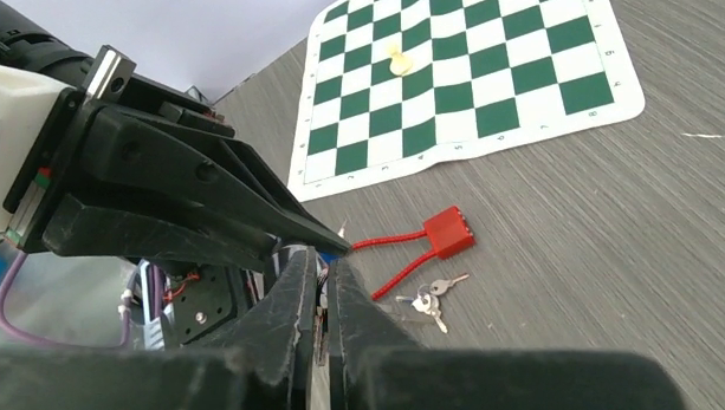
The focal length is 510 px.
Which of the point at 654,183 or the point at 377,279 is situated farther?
the point at 377,279

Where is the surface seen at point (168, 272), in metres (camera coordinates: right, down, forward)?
(-0.202, 0.070, 0.519)

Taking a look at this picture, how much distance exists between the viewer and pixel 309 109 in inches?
23.55

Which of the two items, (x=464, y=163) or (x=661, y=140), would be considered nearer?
(x=661, y=140)

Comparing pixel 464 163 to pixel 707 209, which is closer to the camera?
pixel 707 209

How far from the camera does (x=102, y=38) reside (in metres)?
0.66

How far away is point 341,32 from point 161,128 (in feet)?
1.63

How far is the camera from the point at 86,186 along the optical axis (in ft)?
0.57

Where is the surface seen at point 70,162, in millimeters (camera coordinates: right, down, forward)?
(-98, -14, 164)

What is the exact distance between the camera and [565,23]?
1.595 feet

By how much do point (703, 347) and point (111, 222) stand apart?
32.9 cm

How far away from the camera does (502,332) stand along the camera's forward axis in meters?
0.37

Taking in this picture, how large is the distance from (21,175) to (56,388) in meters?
0.17

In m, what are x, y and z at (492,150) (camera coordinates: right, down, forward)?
(0.112, -0.047, 0.451)

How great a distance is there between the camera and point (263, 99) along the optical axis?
2.148 feet

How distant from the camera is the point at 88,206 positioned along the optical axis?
0.548 feet

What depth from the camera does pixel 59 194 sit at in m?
0.17

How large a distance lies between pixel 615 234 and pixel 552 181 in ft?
0.21

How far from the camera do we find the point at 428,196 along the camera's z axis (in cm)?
45.8

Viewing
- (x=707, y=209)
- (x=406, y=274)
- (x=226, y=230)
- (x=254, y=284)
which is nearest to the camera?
(x=226, y=230)

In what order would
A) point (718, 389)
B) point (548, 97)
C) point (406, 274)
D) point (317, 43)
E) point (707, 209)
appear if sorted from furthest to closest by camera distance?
point (317, 43) → point (548, 97) → point (406, 274) → point (707, 209) → point (718, 389)

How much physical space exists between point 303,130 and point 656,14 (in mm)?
355

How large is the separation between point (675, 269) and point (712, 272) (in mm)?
19
